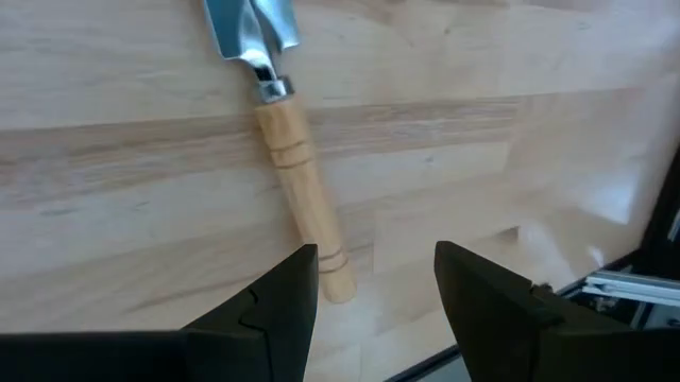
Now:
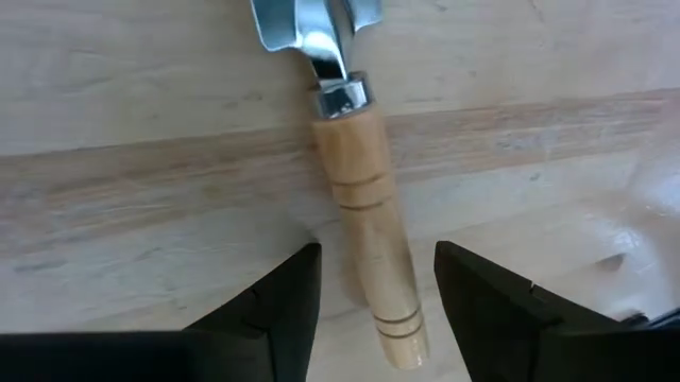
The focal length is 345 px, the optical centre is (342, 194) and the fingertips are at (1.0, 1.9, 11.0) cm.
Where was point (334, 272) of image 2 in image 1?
[278, 229]
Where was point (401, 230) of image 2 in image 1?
[324, 189]
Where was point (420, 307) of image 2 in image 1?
[342, 244]
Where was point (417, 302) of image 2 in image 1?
[340, 243]
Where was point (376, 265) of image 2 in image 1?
[304, 209]
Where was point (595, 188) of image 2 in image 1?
[479, 170]
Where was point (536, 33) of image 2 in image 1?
[409, 54]
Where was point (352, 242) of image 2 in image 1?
[288, 193]
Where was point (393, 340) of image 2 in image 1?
[324, 274]
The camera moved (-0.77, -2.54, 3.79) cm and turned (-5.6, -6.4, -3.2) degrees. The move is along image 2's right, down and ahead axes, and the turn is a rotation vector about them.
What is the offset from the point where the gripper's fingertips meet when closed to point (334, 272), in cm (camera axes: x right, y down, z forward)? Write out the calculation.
Same point in image 1: (278, 229)
Lens distortion: small
Corrected for the turn = (278, 229) rotated by (5.6, 6.4, 3.2) degrees = (317, 192)
Parallax in y = 192 - 272 = -80 px
Pixels from centre = 192 - 194 = -2 px
Depth = (focal length * move down - pixels from centre * move ahead) / parallax = (345 * (-2.54) - (-2) * 3.79) / (-80) = (-876.3 - (-7.58)) / (-80) = -868.72 / (-80) = 10.9 cm
Right of the camera = (x - centre x) * depth / focal length = (334 - 342) * 10.9 / 345 = -0.3 cm
Down from the camera = (y - centre y) * depth / focal length = (272 - 194) * 10.9 / 345 = 2.5 cm
From the fingertips = (right, down, depth) - fingertips = (-0.3, 2.5, 10.9) - (1.0, 1.9, 11.0) = (-1.3, 0.6, -0.1) cm
Would closing now pinch that exact spot? yes
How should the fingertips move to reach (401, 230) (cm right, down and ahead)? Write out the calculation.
Same point in image 1: (324, 189)
Lens distortion: small
Corrected for the turn = (324, 189) rotated by (5.6, 6.4, 3.2) degrees = (364, 155)
Parallax in y = 155 - 230 = -75 px
Pixels from centre = 155 - 194 = -39 px
Depth = (focal length * move down - pixels from centre * move ahead) / parallax = (345 * (-2.54) - (-39) * 3.79) / (-75) = (-876.3 - (-147.81)) / (-75) = -728.49 / (-75) = 9.7 cm
Right of the camera = (x - centre x) * depth / focal length = (401 - 342) * 9.7 / 345 = 1.7 cm
Down from the camera = (y - centre y) * depth / focal length = (230 - 194) * 9.7 / 345 = 1.0 cm
From the fingertips = (right, down, depth) - fingertips = (1.7, 1.0, 9.7) - (1.0, 1.9, 11.0) = (0.7, -0.9, -1.3) cm
Would closing now pinch that exact spot? maybe
